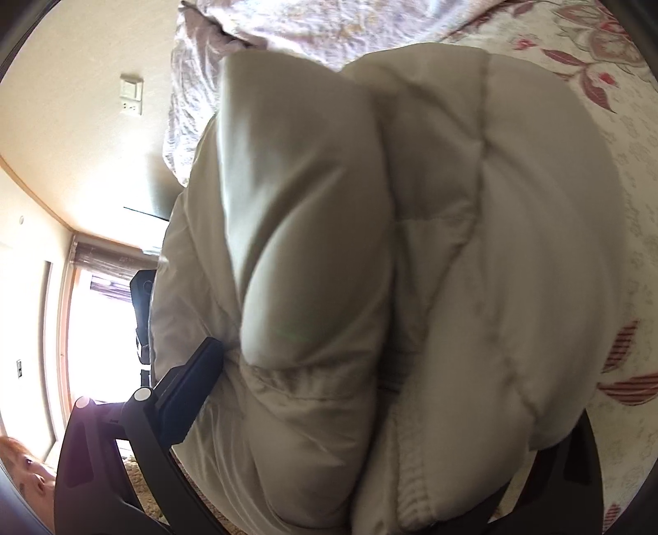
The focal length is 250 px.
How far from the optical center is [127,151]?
547mm

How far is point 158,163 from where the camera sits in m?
0.66
